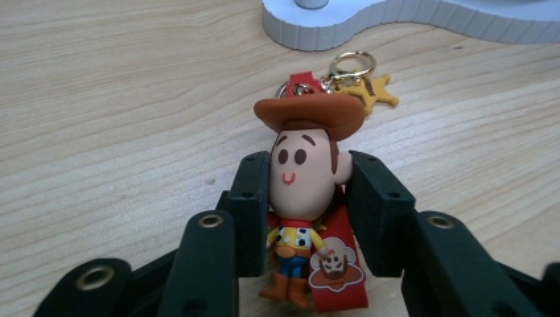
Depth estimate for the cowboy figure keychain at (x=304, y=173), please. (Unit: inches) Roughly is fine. 4 in
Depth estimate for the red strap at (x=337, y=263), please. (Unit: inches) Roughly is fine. 4 in
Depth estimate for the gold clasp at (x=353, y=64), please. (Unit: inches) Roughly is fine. 9 in
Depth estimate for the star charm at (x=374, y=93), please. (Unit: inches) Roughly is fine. 8 in
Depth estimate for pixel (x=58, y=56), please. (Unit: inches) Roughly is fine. 9 in
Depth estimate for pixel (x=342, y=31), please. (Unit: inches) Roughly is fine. 9 in
